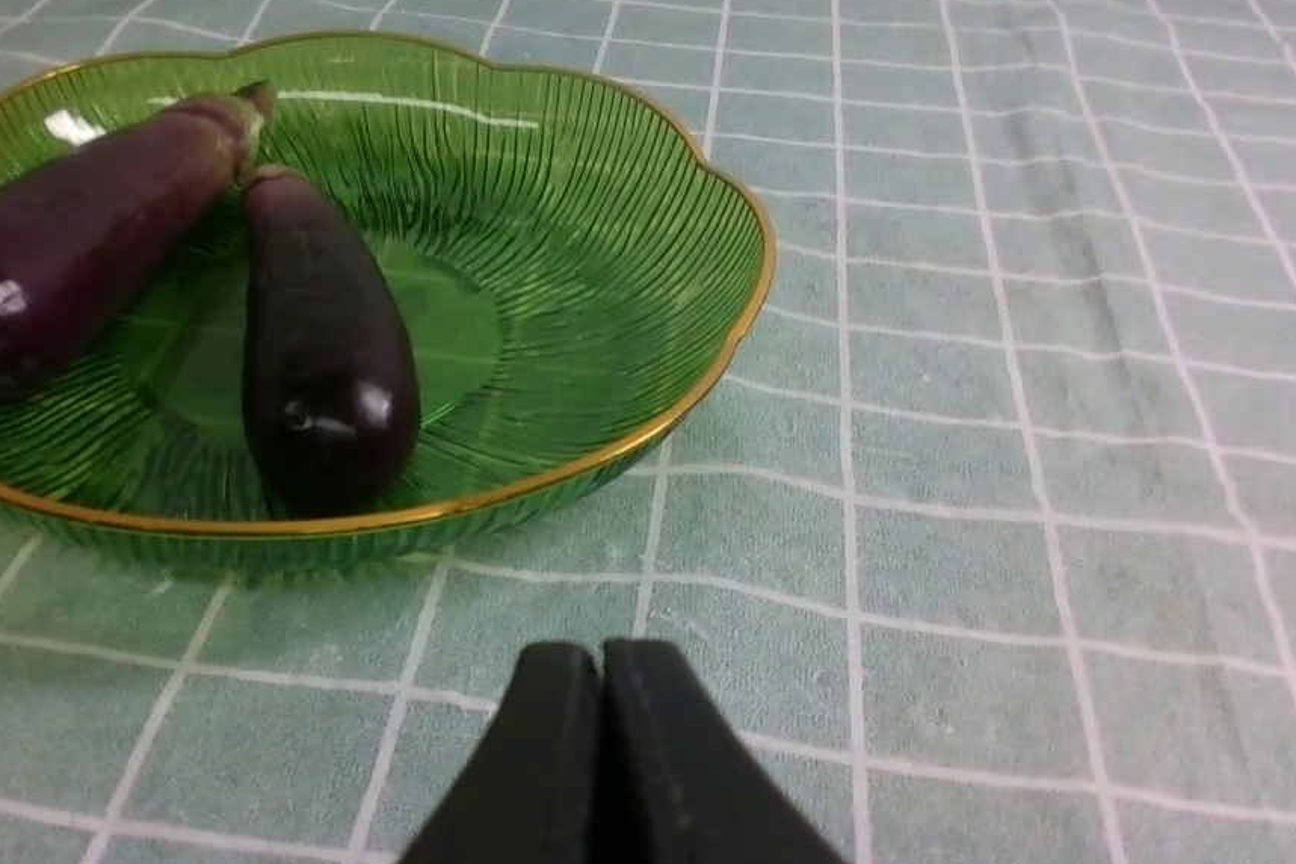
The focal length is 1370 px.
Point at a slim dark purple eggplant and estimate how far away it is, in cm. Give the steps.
Position in the image: (33, 268)
Edges: (29, 171), (145, 286)
Apparent size = sqrt((145 - 29)^2 + (286 - 171)^2) = 163 px
Actual size: about 4.2 cm
Depth = focal length * actual size / apparent size = 1370 * 4.2 / 163 = 35.3 cm
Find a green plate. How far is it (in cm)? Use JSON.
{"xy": [570, 245], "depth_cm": 42.6}
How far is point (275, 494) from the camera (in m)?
0.318
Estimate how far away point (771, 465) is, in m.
0.348
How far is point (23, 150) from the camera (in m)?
0.423
